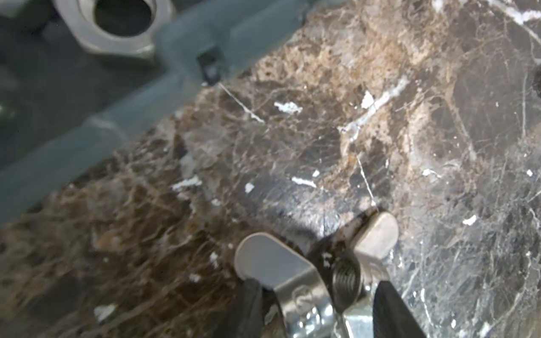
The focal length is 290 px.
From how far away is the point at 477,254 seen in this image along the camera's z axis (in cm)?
14.2

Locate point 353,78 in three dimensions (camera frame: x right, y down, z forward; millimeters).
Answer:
(34, -35, 111)

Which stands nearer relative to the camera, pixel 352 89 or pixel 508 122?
pixel 352 89

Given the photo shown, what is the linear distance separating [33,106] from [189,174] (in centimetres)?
4.1

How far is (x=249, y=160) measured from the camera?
4.04 inches

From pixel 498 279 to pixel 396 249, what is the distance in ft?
0.260

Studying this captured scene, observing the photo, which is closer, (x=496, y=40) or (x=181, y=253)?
(x=181, y=253)

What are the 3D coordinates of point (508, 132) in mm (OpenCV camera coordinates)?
(136, -19, 142)

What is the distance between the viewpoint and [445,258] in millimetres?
135

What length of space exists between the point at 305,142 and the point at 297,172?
1.1 centimetres

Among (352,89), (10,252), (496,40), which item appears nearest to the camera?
(10,252)

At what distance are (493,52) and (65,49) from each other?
0.184m

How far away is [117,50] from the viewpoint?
0.075 meters

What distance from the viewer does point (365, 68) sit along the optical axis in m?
0.112

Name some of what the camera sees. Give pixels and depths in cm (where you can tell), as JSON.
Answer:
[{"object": "marbled tabletop", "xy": [463, 80], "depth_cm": 12.8}, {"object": "translucent grey plastic box", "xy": [248, 19]}]

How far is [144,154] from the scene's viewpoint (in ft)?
0.307

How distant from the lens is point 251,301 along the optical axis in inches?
3.52

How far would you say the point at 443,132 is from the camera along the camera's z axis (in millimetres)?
128
